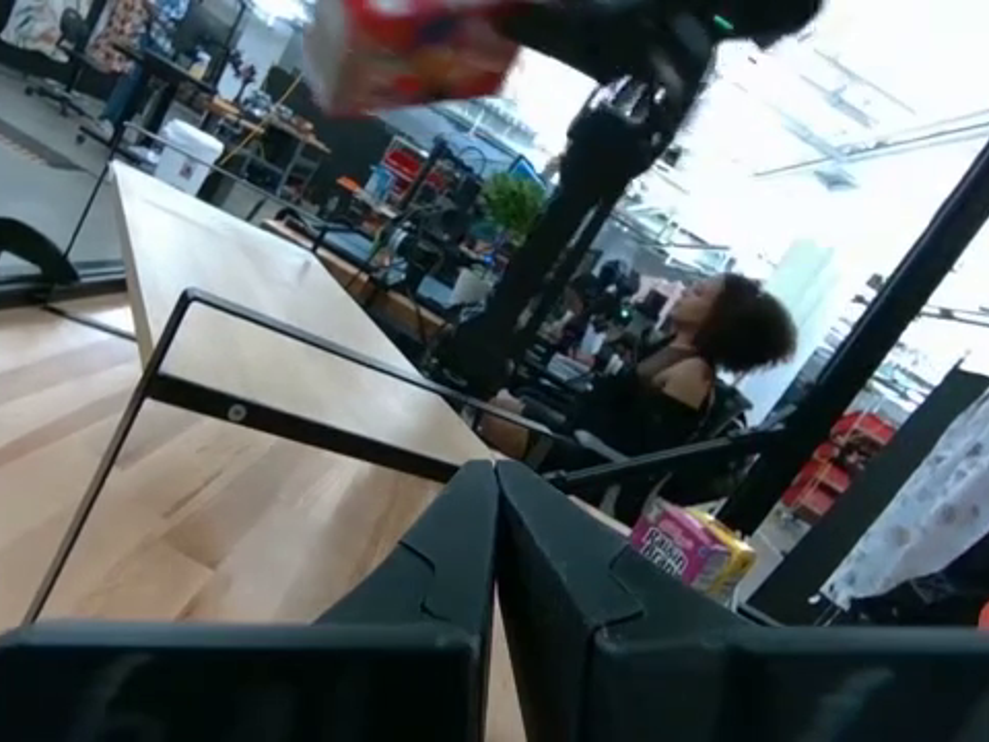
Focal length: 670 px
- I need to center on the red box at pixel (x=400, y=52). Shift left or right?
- left
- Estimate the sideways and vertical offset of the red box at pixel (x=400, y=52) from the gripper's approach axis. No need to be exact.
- left 0.03 m and up 0.10 m
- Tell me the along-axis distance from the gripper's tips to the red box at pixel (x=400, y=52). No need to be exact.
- 0.31 m
